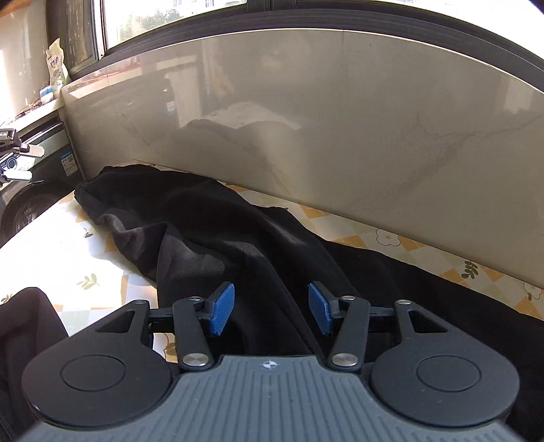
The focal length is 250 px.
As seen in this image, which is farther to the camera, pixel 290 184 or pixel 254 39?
pixel 290 184

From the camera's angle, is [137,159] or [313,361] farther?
[137,159]

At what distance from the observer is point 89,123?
647 millimetres

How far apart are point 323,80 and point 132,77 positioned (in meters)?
0.424

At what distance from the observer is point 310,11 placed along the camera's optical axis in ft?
1.030

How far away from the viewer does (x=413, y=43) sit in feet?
0.631

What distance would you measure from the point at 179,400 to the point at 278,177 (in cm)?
39.1

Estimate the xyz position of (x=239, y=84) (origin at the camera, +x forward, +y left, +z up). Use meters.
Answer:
(0.336, 0.044, 0.209)

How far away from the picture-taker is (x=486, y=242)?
0.272 m

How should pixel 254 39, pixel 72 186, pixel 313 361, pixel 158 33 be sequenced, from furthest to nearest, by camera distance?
pixel 72 186 → pixel 158 33 → pixel 254 39 → pixel 313 361

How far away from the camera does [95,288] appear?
0.937 feet

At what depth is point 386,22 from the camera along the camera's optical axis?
25.9 centimetres

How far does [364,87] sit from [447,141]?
0.122 m

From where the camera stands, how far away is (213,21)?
1.288 ft

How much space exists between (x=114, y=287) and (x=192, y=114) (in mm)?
320

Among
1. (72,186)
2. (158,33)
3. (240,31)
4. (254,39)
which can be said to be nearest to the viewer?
(254,39)

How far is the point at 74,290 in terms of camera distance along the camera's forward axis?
281 millimetres

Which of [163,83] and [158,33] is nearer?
[163,83]

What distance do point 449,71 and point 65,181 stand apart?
49.57 inches

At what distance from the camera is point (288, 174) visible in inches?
15.65

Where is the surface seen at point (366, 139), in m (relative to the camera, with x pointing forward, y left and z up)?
(0.298, -0.126, 0.110)

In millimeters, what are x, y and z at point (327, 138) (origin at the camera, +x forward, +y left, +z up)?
(327, -80, 117)

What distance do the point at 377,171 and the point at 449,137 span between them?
11.3 cm
